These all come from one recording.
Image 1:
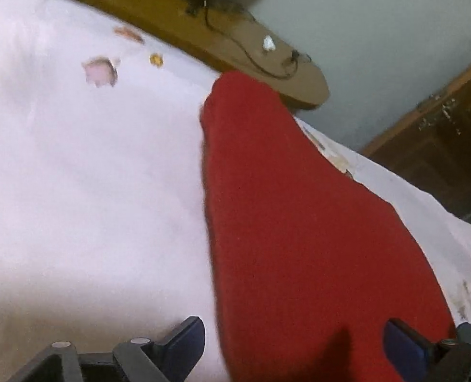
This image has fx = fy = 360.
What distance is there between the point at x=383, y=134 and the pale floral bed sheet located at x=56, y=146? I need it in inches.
52.9in.
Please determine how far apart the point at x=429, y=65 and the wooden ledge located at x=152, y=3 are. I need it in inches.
41.0in.
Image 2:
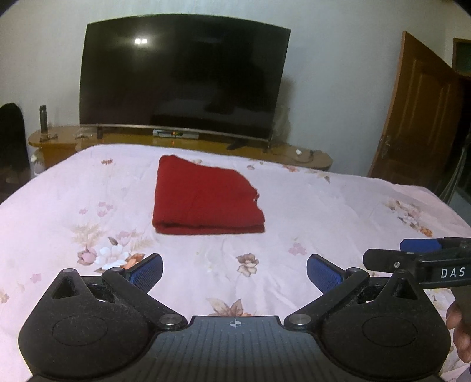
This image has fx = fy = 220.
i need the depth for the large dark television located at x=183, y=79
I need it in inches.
39.8in.
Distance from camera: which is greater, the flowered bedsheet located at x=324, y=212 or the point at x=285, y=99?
The point at x=285, y=99.
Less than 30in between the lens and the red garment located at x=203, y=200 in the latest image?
Yep.
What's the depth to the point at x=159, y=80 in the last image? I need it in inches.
39.4in.
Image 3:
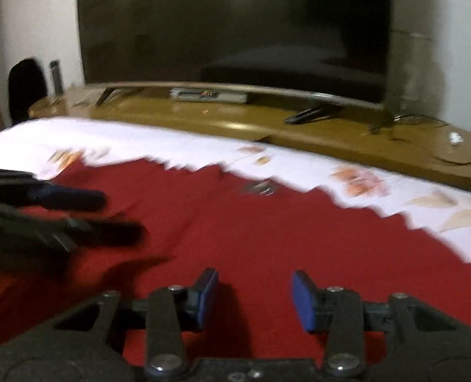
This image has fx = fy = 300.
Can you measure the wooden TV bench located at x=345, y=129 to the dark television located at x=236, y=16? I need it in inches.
16.7in.
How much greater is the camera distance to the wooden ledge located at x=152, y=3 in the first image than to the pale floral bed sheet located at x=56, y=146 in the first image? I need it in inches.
16.4in.
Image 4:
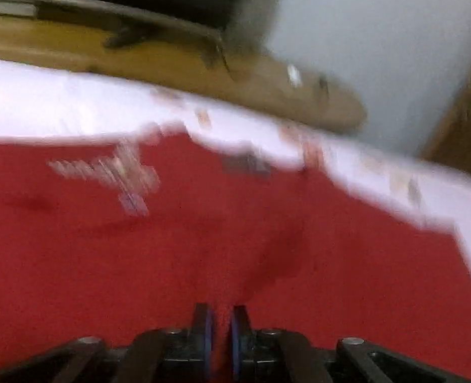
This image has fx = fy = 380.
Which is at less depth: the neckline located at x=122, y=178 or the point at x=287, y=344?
The point at x=287, y=344.
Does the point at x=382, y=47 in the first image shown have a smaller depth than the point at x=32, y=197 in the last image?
Nope.
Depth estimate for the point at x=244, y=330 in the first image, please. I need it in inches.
6.3in.
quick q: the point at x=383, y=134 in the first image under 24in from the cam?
Nope.
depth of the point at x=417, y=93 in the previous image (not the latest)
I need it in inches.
28.1in.
